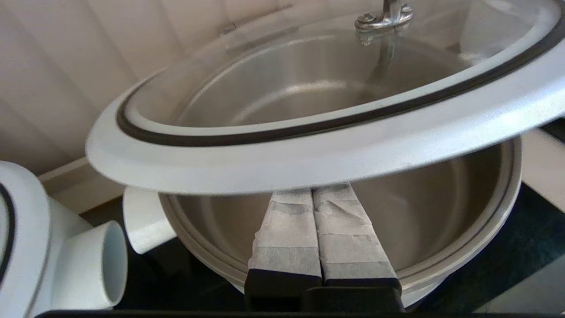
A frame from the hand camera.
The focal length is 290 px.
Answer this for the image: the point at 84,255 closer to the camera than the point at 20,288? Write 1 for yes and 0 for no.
0
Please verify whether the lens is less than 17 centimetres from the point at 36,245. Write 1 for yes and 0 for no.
0
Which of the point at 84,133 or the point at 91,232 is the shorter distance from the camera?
Should be the point at 91,232.
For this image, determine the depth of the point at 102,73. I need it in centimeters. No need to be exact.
Somewhere near 39 centimetres.
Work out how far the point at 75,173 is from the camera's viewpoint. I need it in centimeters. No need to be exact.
Roughly 41 centimetres from the viewpoint.
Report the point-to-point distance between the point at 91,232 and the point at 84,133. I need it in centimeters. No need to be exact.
It comes to 24 centimetres.
